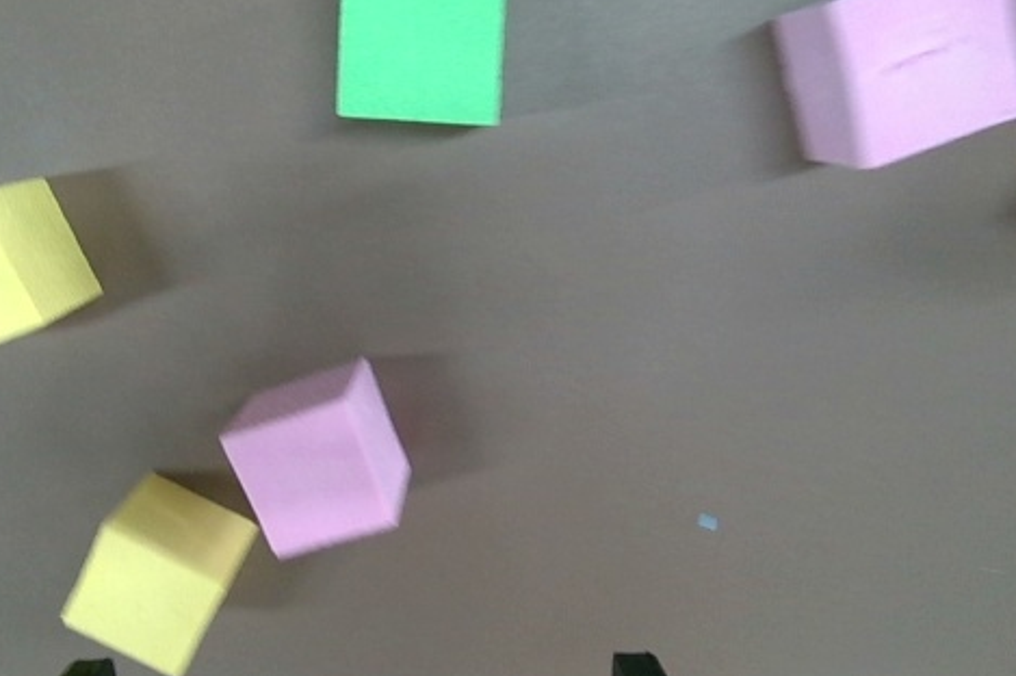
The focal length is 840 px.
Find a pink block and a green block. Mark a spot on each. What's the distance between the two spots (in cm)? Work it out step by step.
Pink block: pixel (900, 68), depth ≈ 30.3 cm
Green block: pixel (423, 14), depth ≈ 30.5 cm
Difference across the image ≈ 17.5 cm
Depth difference = 30.5 − 30.3 = 0.2 cm
Total distance = √(difference across the image² + depth difference²) = √(17.5² + 0.2²) = 17.5 cm
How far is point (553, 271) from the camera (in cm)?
38.9
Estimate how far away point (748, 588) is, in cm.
43.3
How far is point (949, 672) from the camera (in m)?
0.439
